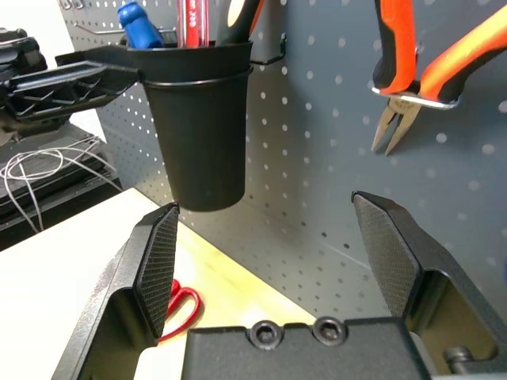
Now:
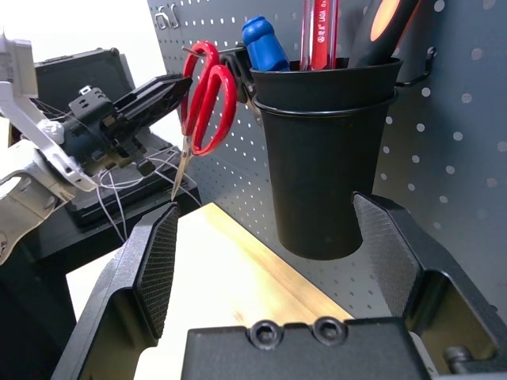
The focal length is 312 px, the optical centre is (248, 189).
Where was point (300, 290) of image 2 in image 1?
[215, 260]
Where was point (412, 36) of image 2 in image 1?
[269, 24]
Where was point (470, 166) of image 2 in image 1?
[319, 131]
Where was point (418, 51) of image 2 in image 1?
[275, 36]
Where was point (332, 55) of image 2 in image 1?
[204, 38]
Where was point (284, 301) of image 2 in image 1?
[200, 271]
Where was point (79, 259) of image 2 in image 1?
out of view
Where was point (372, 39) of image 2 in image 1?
[229, 24]
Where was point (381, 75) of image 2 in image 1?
[232, 52]
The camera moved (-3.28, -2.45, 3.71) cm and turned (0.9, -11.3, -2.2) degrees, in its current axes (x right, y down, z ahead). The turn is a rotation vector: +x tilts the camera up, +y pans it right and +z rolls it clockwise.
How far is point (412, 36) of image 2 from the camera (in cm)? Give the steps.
Same point in image 1: (269, 24)
Lens distortion: small
Corrected for the turn = (269, 24) rotated by (-0.9, 11.3, 2.2) degrees = (339, 27)
Parallax in x = 339 - 412 = -73 px
Pixels from centre = 339 - 248 = 91 px
Depth = (focal length · move right - pixels from centre · move ahead) / parallax = (312 · (-3.28) - 91 · 3.71) / (-73) = (-1023.36 - 337.61) / (-73) = -1360.97 / (-73) = 18.6 cm
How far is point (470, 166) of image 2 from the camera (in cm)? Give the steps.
Same point in image 1: (319, 131)
Lens distortion: small
Corrected for the turn = (319, 131) rotated by (-0.9, 11.3, 2.2) degrees = (390, 136)
Parallax in x = 390 - 470 = -80 px
Pixels from centre = 390 - 248 = 142 px
Depth = (focal length · move right - pixels from centre · move ahead) / parallax = (312 · (-3.28) - 142 · 3.71) / (-80) = (-1023.36 - 526.82) / (-80) = -1550.18 / (-80) = 19.4 cm
